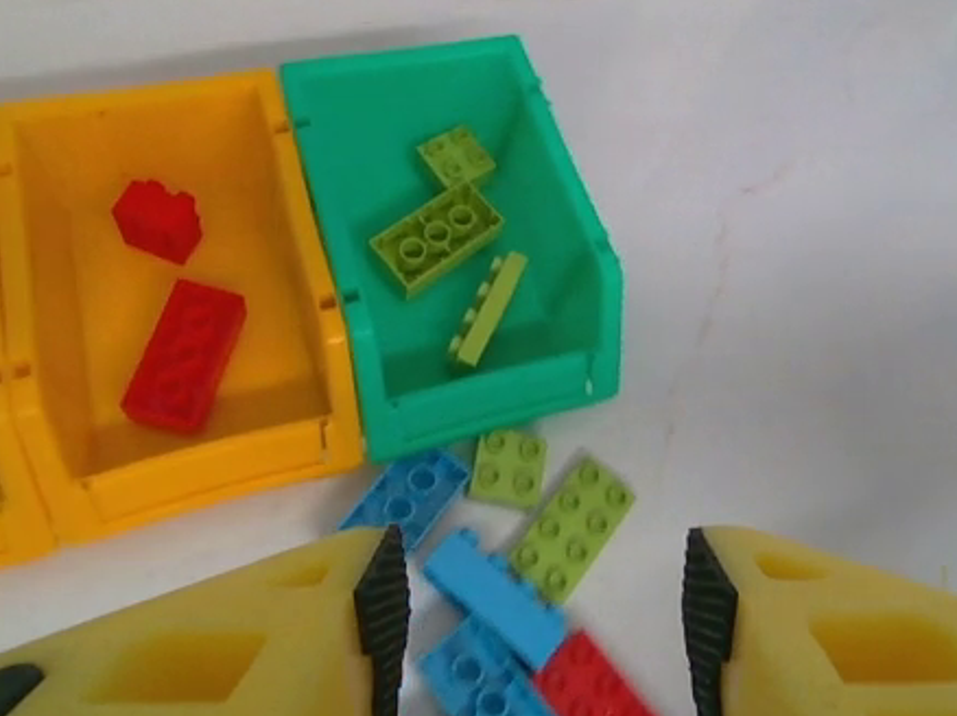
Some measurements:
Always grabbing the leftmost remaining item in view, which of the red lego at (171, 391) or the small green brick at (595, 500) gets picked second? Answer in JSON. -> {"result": "the small green brick"}
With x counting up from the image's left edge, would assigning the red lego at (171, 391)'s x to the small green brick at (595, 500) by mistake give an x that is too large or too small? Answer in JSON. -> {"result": "too small"}
